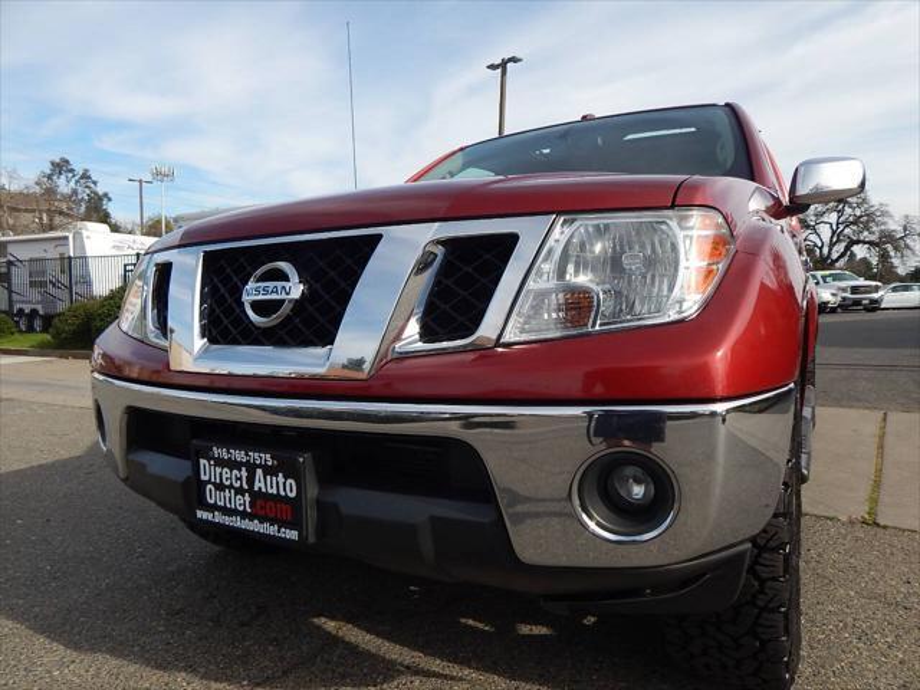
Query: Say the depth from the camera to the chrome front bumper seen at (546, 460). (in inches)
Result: Somewhere near 74.9 inches.
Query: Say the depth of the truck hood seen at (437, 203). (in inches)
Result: Somewhere near 84.1 inches.
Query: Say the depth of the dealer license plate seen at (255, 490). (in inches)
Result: Somewhere near 89.2 inches.
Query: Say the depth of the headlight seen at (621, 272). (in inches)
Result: Somewhere near 78.6 inches.
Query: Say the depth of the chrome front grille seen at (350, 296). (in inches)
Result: Somewhere near 85.9 inches.
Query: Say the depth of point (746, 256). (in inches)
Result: Somewhere near 78.7 inches.
